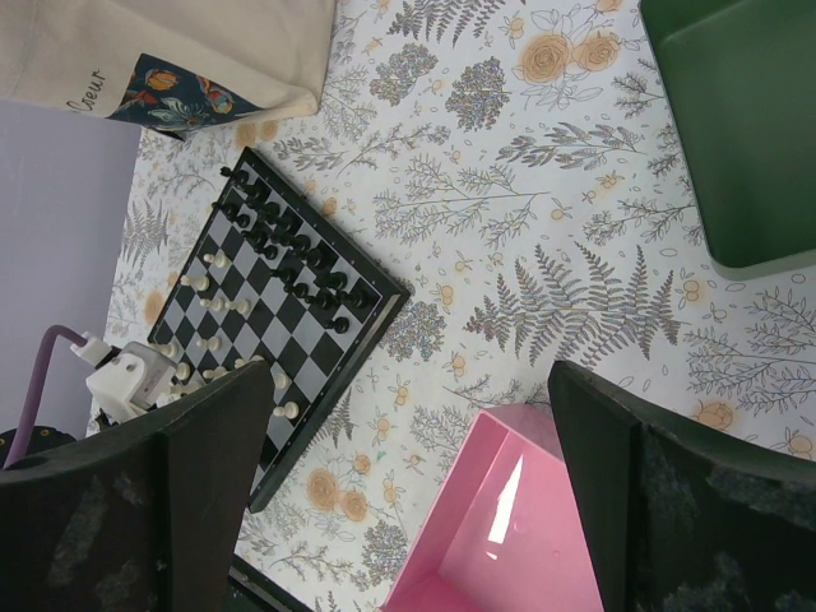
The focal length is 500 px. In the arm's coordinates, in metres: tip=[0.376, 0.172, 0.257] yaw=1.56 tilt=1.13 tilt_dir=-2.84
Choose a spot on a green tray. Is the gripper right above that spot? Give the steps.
Green tray: pixel (735, 58)
Spot straight below the gripper: (601, 385)
Gap right in the image ≈ 0.101 m
Gap up in the image ≈ 0.206 m
Image right, in the arm's axes = (cos(yaw), sin(yaw)) = (cos(1.56), sin(1.56)) = (0.011, 1.000)
Image up, in the arm's axes = (-sin(yaw), cos(yaw)) = (-1.000, 0.011)
Move = gap right × image right + gap up × image up = 0.101 × (0.011, 1.000) + 0.206 × (-1.000, 0.011) = (-0.205, 0.103) m
Goal = tip + move = (0.376, 0.172) + (-0.205, 0.103) = (0.171, 0.275) m
Distance to move = √((-0.205)² + 0.103²) = 0.229 m
Lined up (within 0.02 m)? 0.229 ≥ 0.02, so no
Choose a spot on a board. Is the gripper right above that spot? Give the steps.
Board: pixel (284, 330)
Spot straight below the gripper: (601, 385)
Gap right in the image ≈ -0.295 m
Gap up in the image ≈ 0.060 m
Image right, in the arm's axes = (cos(yaw), sin(yaw)) = (cos(1.56), sin(1.56)) = (0.011, 1.000)
Image up, in the arm's axes = (-sin(yaw), cos(yaw)) = (-1.000, 0.011)
Move = gap right × image right + gap up × image up = -0.295 × (0.011, 1.000) + 0.060 × (-1.000, 0.011) = (-0.063, -0.294) m
Goal = tip + move = (0.376, 0.172) + (-0.063, -0.294) = (0.313, -0.122) m
Distance to move = √((-0.063)² + (-0.294)²) = 0.301 m
Lined up (within 0.02 m)? 0.301 ≥ 0.02, so no
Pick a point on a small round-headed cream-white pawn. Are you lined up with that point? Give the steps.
Small round-headed cream-white pawn: pixel (290, 411)
Spot straight below the gripper: (601, 385)
Gap right in the image ≈ -0.286 m
Gap up in the image ≈ -0.019 m
Image right, in the arm's axes = (cos(yaw), sin(yaw)) = (cos(1.56), sin(1.56)) = (0.011, 1.000)
Image up, in the arm's axes = (-sin(yaw), cos(yaw)) = (-1.000, 0.011)
Move = gap right × image right + gap up × image up = -0.286 × (0.011, 1.000) + (-0.019) × (-1.000, 0.011) = (0.016, -0.286) m
Goal = tip + move = (0.376, 0.172) + (0.016, -0.286) = (0.392, -0.114) m
Distance to move = √(0.016² + (-0.286)²) = 0.286 m
Lined up (within 0.02 m)? 0.286 ≥ 0.02, so no
